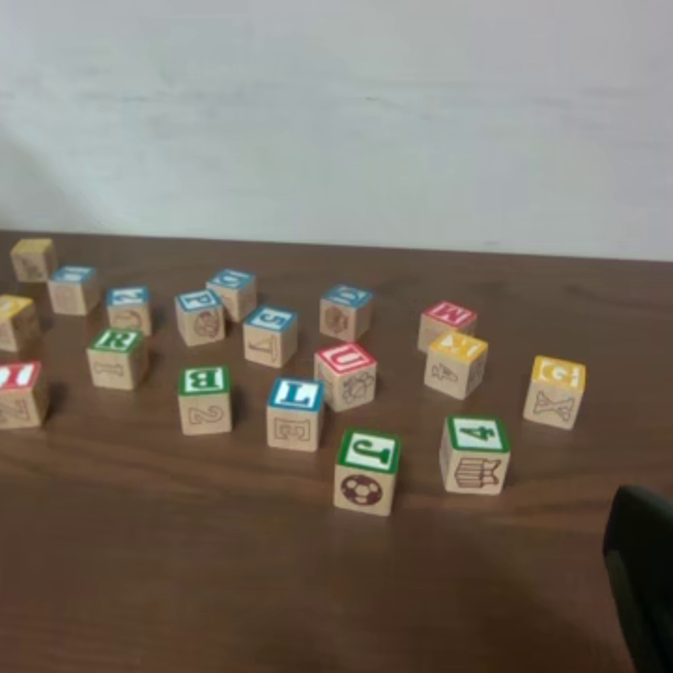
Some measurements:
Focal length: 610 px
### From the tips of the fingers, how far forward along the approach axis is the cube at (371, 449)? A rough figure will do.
Looks like 19cm.

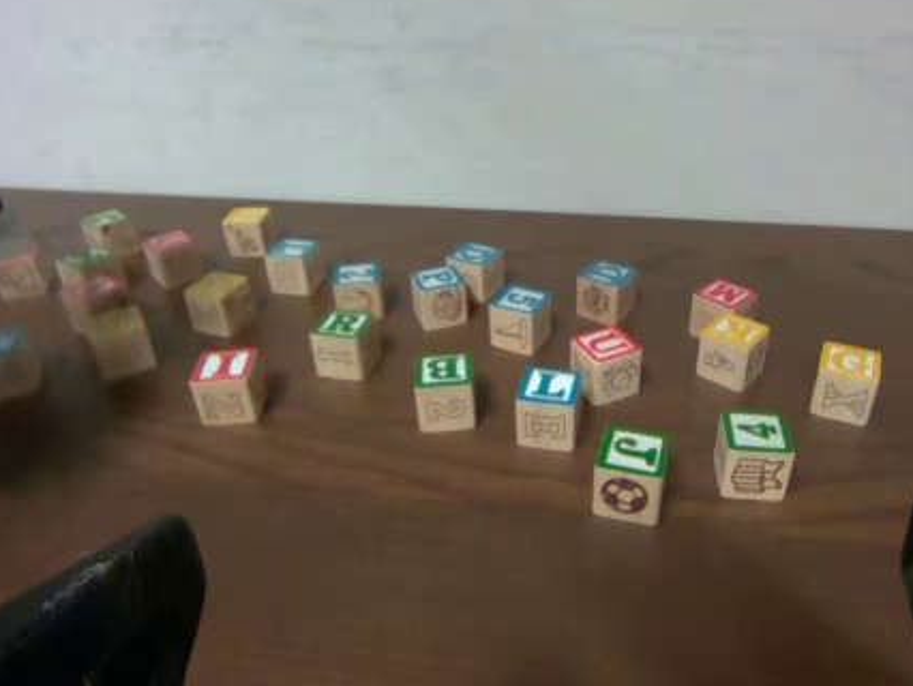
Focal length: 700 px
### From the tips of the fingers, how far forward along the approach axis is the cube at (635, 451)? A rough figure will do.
Looks like 19cm.

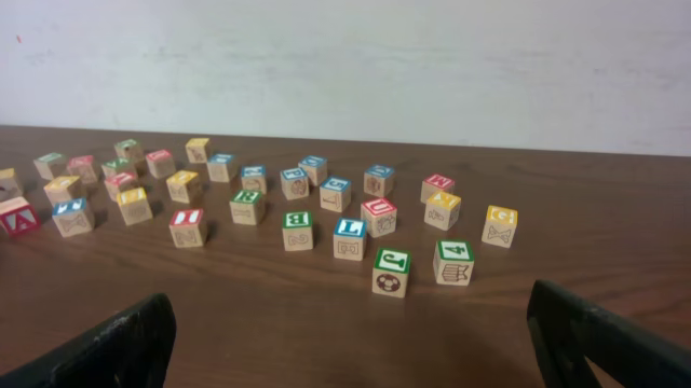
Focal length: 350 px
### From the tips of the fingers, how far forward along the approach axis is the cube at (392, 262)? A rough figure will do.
Looks like 19cm.

